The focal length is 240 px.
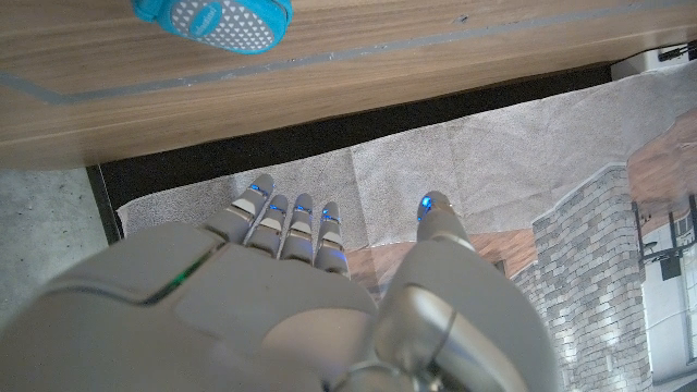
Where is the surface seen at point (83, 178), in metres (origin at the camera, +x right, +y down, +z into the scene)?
(-0.530, -0.045, 0.491)

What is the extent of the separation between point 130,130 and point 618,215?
102.1 cm

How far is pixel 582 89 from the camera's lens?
22.65 inches

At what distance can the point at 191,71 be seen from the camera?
0.24 metres

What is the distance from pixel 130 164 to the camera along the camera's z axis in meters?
0.48

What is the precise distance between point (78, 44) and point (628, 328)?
3.604ft

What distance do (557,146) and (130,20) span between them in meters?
0.76

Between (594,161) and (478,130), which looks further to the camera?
(594,161)

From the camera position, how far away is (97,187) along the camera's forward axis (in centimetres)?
48.1

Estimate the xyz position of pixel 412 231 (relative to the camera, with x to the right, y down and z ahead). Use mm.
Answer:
(146, 58, 515)

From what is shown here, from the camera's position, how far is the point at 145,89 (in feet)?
0.83

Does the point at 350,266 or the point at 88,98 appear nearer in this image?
the point at 88,98

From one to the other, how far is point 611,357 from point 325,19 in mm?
951

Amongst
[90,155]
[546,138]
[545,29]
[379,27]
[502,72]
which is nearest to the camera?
[379,27]

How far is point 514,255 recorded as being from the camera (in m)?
0.56

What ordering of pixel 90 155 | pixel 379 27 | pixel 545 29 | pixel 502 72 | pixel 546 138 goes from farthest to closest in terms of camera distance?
pixel 546 138
pixel 502 72
pixel 90 155
pixel 545 29
pixel 379 27

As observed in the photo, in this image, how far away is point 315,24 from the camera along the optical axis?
0.21 m

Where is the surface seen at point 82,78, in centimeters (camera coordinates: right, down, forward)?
(-23.2, -10.1, 21.5)

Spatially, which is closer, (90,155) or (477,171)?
(90,155)

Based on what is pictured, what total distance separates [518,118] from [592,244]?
0.35 metres

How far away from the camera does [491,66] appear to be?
43.6 centimetres

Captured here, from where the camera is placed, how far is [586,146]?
58.0 cm

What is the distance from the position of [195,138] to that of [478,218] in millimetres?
601
